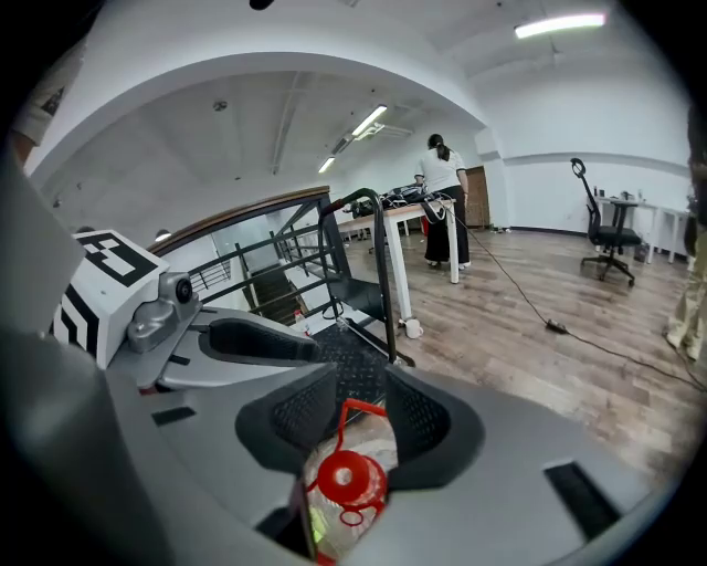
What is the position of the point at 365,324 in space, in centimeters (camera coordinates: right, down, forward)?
(5.9, 28.7, 122.3)

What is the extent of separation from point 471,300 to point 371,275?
52.85 inches

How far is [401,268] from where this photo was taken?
0.995 m

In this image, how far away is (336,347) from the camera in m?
0.841

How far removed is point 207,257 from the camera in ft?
17.922

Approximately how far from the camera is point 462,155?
282.3cm

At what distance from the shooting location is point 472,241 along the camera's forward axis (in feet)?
8.449

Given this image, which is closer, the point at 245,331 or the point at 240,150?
the point at 245,331

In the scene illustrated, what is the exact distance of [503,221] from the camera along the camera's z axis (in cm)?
270.5

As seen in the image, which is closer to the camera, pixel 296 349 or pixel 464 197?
pixel 296 349

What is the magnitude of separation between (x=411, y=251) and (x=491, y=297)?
1.922 m

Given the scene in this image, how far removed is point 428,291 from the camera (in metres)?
1.487

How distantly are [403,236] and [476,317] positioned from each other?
3923mm

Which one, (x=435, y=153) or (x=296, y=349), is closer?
(x=296, y=349)

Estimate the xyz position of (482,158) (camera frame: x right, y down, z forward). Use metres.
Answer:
(2.571, -2.626, 2.438)

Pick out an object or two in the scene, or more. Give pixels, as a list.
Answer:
- red jug cap (337, 479)

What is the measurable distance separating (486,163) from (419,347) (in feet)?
13.139

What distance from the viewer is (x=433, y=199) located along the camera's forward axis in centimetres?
101.9
